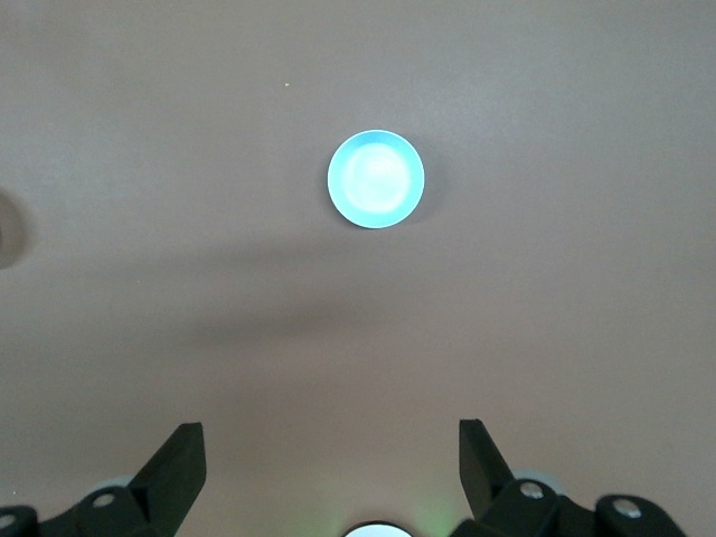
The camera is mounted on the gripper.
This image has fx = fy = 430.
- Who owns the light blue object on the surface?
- I can't tell who owns it from the photo.
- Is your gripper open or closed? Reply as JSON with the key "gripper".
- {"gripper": "open"}
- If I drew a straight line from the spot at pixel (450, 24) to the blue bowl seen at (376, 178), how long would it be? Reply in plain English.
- Roughly 21.0 centimetres.
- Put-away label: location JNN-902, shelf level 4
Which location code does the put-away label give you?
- JNN-902
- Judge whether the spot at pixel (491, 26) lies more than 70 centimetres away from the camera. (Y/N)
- N
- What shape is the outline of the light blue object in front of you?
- Round, like a circle
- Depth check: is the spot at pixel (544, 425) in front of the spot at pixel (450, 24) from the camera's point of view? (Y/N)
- N
